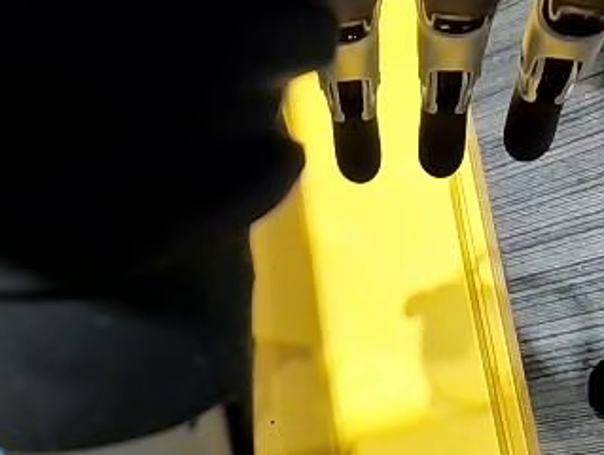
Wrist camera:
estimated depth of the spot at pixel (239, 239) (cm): 5.8
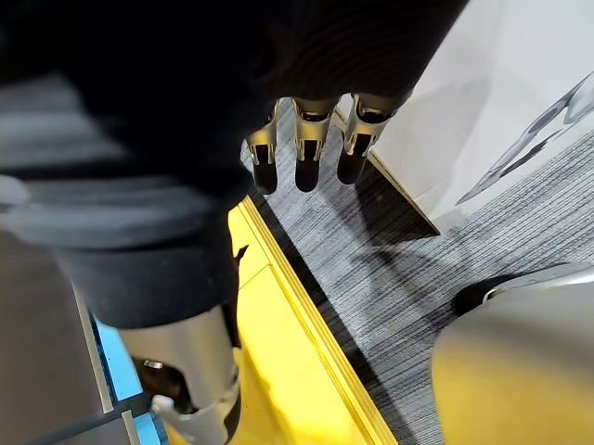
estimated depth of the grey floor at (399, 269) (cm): 55.1
